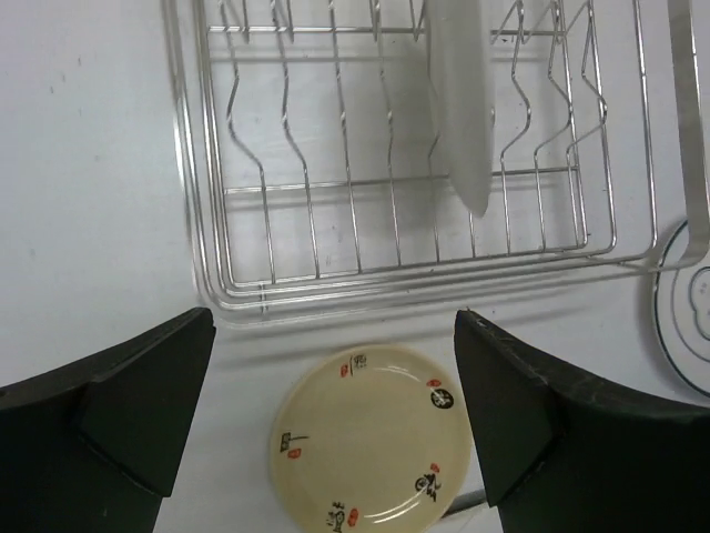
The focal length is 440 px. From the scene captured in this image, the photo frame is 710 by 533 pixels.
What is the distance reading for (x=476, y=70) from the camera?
207mm

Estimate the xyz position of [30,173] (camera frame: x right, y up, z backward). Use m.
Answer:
(-0.208, 0.064, -0.284)

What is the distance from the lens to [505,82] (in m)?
0.361

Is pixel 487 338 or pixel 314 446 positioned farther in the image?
pixel 314 446

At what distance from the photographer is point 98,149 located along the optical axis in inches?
11.52

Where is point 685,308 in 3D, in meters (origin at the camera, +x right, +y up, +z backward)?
(0.309, -0.034, -0.393)

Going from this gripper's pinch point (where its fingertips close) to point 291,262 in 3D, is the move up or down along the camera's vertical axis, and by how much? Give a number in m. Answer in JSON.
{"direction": "up", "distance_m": 0.023}

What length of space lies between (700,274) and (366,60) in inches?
14.11

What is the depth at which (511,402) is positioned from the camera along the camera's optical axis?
0.096 m

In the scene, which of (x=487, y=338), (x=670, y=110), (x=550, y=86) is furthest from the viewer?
(x=670, y=110)

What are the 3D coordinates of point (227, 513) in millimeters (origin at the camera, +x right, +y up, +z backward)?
(-84, -173, -307)

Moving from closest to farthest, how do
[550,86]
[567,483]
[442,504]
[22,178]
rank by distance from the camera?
[567,483], [22,178], [442,504], [550,86]

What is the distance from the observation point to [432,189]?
34.5cm

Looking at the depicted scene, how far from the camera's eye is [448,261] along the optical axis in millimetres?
347

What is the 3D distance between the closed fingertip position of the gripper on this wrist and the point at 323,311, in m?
0.176

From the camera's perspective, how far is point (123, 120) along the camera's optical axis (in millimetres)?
296

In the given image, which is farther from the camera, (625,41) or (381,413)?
(625,41)

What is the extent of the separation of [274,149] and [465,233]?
0.163 m

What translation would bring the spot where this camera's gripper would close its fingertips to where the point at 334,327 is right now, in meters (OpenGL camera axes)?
(-0.004, -0.025, -0.177)

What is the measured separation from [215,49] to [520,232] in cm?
27.6

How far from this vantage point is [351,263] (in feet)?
1.082

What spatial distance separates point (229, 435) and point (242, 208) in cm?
16.2

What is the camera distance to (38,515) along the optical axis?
7.1 centimetres

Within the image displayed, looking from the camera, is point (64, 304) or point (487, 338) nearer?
point (487, 338)

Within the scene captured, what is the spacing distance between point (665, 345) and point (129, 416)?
439 millimetres

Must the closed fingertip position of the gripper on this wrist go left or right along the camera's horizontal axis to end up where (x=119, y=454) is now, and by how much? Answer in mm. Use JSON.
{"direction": "left", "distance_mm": 42}

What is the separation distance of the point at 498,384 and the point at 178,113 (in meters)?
0.288
